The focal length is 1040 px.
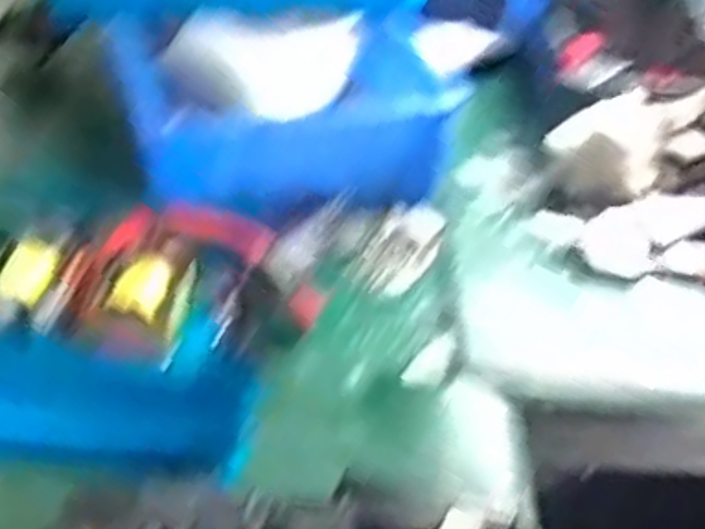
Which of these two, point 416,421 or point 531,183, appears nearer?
point 416,421

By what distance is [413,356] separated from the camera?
581mm

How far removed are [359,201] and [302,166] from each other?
43 mm

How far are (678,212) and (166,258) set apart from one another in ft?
1.125

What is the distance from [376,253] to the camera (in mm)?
667

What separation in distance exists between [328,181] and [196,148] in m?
0.089

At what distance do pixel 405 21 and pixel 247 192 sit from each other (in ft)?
0.606

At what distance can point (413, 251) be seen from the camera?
0.671m

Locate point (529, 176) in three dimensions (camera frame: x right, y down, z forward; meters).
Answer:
(0.122, -0.061, 0.723)

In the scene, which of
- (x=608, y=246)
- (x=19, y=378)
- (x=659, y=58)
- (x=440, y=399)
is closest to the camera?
(x=19, y=378)

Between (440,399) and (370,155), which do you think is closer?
(440,399)

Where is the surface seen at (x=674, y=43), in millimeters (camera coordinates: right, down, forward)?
(244, -167, 800)

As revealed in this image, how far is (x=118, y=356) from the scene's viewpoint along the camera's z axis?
0.510m

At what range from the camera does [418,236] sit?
0.675 m

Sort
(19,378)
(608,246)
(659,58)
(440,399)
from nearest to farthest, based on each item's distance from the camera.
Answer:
(19,378)
(440,399)
(608,246)
(659,58)

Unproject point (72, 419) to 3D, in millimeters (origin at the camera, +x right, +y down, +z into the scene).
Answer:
(-137, 76, 503)

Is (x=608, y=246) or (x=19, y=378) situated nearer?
(x=19, y=378)

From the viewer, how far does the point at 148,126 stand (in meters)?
0.669

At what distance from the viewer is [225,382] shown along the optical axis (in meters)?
0.506

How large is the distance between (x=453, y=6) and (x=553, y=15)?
0.374 ft

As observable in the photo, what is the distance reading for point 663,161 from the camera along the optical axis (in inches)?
28.98

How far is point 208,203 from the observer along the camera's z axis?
2.210ft

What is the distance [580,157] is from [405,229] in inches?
4.94
